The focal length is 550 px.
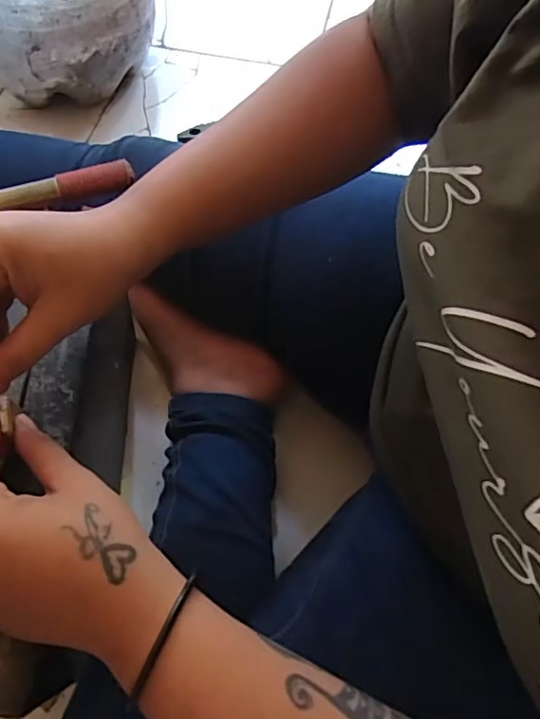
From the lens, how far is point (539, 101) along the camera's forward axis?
208 mm

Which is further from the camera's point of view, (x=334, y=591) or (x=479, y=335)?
(x=334, y=591)

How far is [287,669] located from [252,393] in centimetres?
24.9

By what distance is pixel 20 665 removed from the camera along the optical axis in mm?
258

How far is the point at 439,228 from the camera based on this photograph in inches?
9.19

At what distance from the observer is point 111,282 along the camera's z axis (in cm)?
24.8

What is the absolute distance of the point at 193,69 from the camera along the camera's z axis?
70.2 centimetres

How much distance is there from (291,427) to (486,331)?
305 millimetres

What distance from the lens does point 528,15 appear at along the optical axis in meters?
0.203

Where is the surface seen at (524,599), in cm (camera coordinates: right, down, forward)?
(7.7, 7.5, 20.9)

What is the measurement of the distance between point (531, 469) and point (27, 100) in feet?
2.212

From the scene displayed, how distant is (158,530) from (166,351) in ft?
0.490

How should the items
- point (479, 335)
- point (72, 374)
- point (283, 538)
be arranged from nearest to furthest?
point (479, 335)
point (72, 374)
point (283, 538)

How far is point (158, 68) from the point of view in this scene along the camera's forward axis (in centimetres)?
70.3

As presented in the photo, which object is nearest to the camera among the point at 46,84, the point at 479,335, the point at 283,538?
the point at 479,335

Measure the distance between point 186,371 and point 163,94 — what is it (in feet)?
1.393

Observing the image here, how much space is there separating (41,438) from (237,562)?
0.599 ft

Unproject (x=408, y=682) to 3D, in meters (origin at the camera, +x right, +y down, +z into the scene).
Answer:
(0.063, 0.160, 0.323)

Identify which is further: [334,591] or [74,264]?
[334,591]

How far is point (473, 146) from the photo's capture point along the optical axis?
22.2 cm

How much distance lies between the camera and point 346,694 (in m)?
0.253

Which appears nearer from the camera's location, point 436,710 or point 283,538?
point 436,710

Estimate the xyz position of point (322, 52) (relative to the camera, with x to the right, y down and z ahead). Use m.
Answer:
(0.028, -0.178, 0.305)
